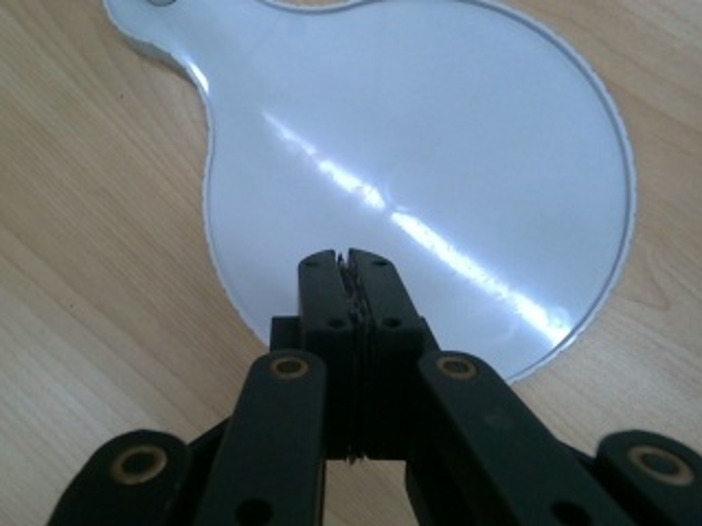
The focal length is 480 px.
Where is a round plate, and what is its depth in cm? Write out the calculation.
Location: (420, 143)
Edge pixels: (207, 189), (632, 189)
Span in pixels = 632 − 207 = 425 px
True span ≈ 16.8 cm
Depth = focal length × true span / span in pixels = 480 × 16.8 / 425 = 19.0 cm
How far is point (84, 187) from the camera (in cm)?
22.4
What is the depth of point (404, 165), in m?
0.193
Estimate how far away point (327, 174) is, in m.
0.197
